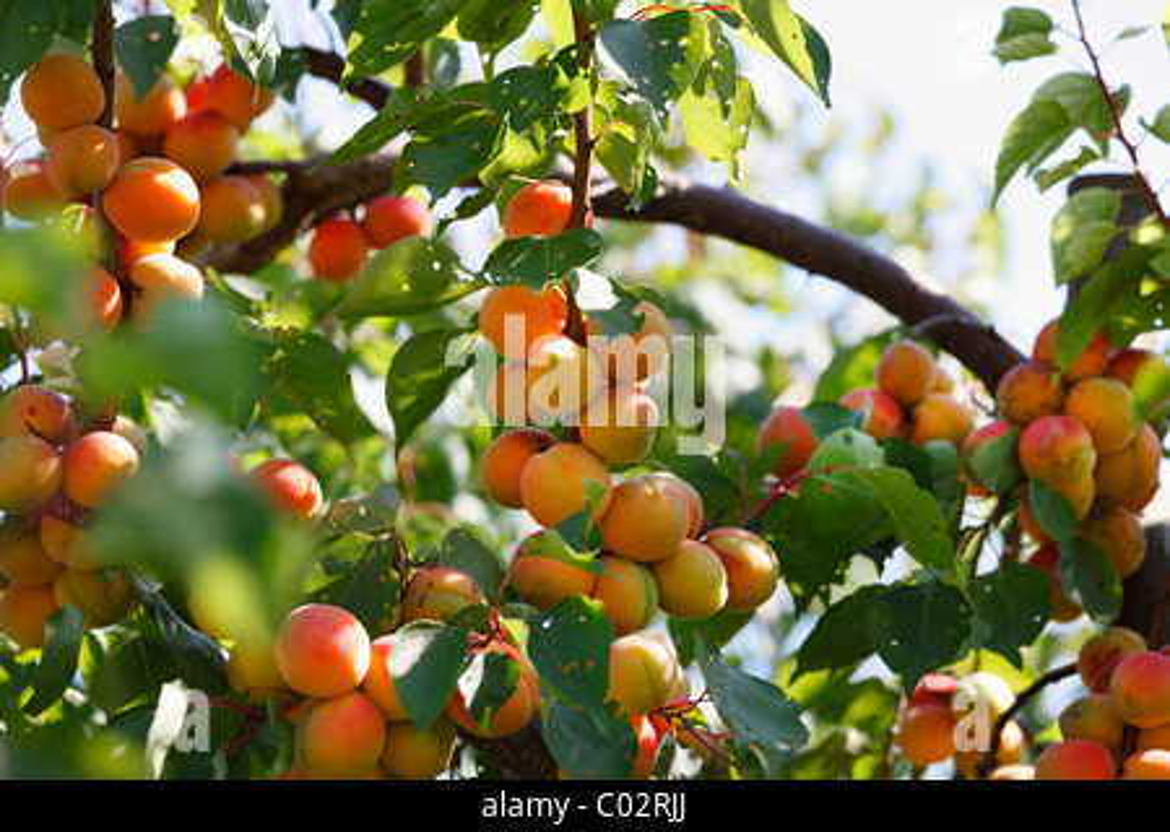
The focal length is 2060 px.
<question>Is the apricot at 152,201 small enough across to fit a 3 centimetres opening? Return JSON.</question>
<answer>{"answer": false}</answer>
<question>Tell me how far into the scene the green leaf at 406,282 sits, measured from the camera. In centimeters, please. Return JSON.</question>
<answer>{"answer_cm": 97.2}</answer>
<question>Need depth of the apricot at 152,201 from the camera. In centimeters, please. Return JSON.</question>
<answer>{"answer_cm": 95.8}</answer>
